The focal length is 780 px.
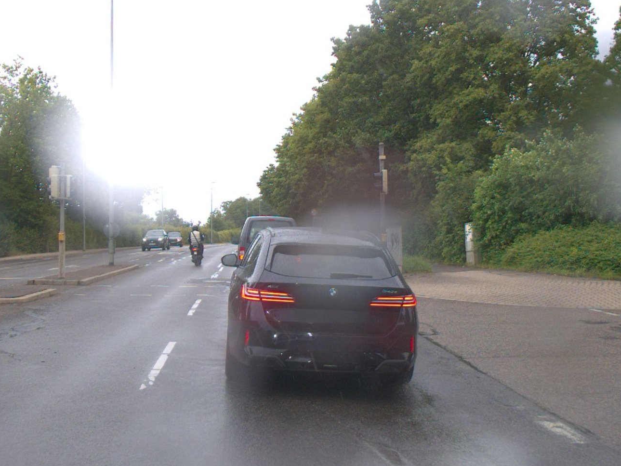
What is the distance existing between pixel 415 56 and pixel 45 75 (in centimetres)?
3149

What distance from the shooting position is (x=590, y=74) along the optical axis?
3351cm

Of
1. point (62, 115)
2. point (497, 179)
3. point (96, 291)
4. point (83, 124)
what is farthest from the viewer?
point (83, 124)

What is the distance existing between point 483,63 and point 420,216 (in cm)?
686

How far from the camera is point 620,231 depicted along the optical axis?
76.1ft

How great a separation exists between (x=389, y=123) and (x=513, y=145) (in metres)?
11.5

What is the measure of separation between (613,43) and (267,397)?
2609 centimetres

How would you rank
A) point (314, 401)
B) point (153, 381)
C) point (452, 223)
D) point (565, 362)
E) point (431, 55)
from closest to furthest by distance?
point (314, 401) < point (153, 381) < point (565, 362) < point (452, 223) < point (431, 55)

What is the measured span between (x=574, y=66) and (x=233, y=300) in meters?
28.2

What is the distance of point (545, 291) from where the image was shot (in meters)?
18.3

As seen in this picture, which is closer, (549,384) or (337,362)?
(337,362)

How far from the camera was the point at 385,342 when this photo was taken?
6.87m

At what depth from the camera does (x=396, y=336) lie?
22.0ft

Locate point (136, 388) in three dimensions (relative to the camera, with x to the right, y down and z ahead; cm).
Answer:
(-159, 136, 706)

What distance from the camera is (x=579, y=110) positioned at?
3281 centimetres

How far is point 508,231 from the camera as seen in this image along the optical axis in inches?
1025

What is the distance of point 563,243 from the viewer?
2314 centimetres

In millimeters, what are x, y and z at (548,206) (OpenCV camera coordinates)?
(7614, -827, 25575)

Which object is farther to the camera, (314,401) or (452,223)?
(452,223)

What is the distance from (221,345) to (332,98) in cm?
3867

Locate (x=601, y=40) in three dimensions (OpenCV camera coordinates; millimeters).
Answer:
(12837, -8121, 35294)

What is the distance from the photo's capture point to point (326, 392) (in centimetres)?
666

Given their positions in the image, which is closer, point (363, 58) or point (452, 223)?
point (452, 223)
